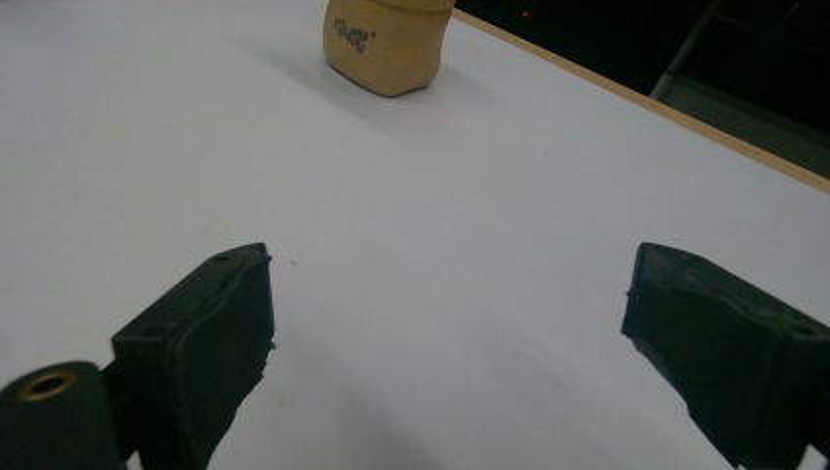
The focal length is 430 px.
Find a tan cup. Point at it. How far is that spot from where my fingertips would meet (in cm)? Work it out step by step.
Where the fingertips would meet: pixel (447, 259), depth ≈ 11.2 cm
Tan cup: pixel (388, 44), depth ≈ 26.6 cm
Forward = object depth − fingertip depth = 26.6 − 11.2 = 15.4 cm
Right of the fingertips ≈ -2.5 cm
Down from the fingertips ≈ -12.6 cm
Total distance = √(forward² + right² + down²) = √(15.4² + (-2.5)² + (-12.6)²) = 20.1 cm
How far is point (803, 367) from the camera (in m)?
0.06
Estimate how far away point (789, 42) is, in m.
1.26
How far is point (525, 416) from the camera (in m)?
0.14
